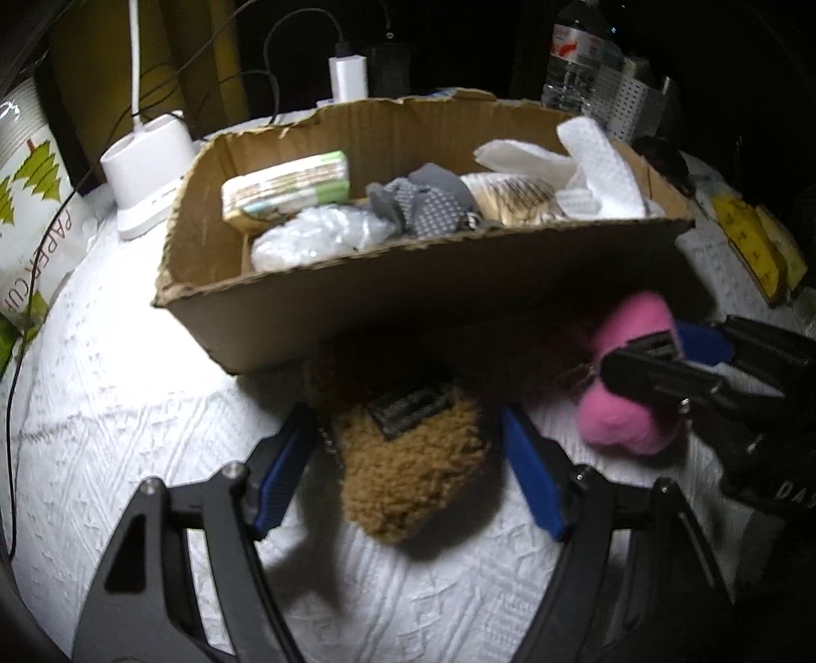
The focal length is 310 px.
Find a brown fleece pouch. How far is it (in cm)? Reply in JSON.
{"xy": [403, 429], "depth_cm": 9.3}
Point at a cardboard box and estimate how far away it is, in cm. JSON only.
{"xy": [250, 321], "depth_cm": 8.9}
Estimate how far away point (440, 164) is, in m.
0.194
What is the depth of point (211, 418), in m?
0.118
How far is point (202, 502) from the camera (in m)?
0.060
